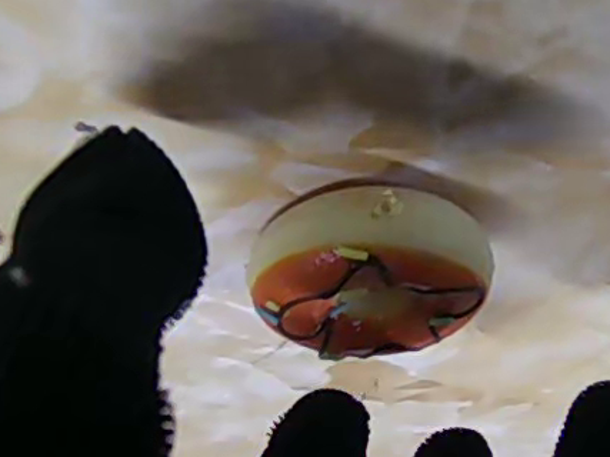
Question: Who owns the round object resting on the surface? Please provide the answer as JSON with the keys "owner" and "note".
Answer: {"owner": null, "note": "The owner cannot be determined from the photo."}

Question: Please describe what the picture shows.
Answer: The picture shows a rounded cream and orange-red object with dark lines and small coloured pieces on it, lying on a pale mottled surface, with black gripper parts visible at the edges.

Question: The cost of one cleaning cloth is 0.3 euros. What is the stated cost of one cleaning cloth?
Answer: The stated cost of one cleaning cloth is 0.3 euros.

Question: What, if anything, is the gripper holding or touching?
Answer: The gripper does not appear to be holding or touching anything.

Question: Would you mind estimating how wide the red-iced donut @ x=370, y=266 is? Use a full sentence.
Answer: Side to side, the width of the red-iced donut @ x=370, y=266 is about 48 millimeters.

